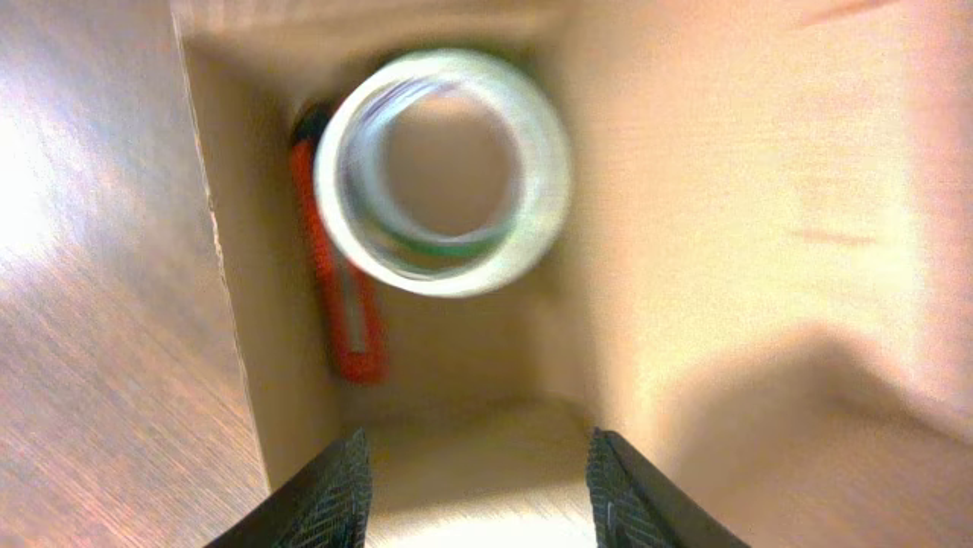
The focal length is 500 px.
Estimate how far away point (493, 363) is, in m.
0.279
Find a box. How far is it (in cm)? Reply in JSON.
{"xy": [707, 328], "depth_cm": 19.7}
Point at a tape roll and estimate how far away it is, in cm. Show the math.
Pixel: (475, 73)
Opposite edges: (315, 173), (570, 173)
Apparent size = 570 − 315 = 255 px
Real size ≈ 10.1 cm
Depth = focal length × real size / apparent size = 500 × 10.1 / 255 = 19.8 cm
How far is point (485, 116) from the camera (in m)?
0.265
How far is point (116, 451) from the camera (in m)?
0.280
